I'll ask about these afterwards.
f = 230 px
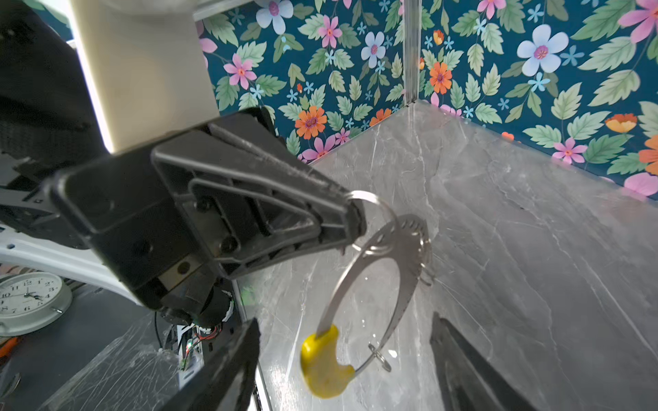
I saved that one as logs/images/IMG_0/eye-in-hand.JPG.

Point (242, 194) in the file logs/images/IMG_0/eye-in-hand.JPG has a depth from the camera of 0.085 meters.
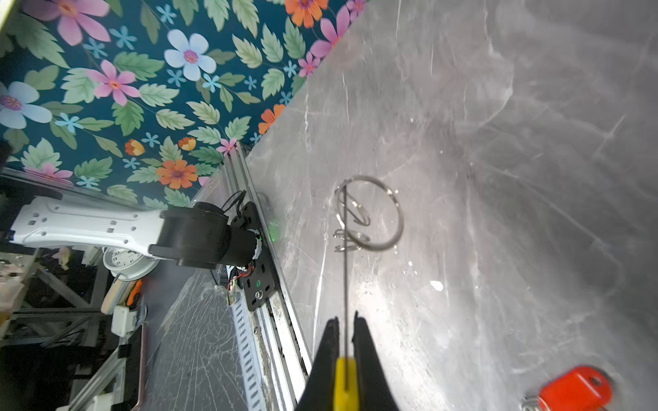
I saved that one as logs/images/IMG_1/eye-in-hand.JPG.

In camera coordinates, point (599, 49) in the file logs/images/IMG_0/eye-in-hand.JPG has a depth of 0.403 meters.
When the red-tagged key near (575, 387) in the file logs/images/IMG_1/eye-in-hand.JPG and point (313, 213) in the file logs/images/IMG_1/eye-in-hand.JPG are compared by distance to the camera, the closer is the red-tagged key near (575, 387) in the file logs/images/IMG_1/eye-in-hand.JPG.
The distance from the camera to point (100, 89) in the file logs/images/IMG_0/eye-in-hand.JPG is 0.085 meters.
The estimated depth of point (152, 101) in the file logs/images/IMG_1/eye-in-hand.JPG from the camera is 0.493 meters.
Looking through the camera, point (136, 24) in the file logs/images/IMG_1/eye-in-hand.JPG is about 0.418 meters away.
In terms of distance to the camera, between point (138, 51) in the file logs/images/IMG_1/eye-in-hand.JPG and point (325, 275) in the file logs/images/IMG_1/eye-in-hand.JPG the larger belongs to point (138, 51) in the file logs/images/IMG_1/eye-in-hand.JPG.
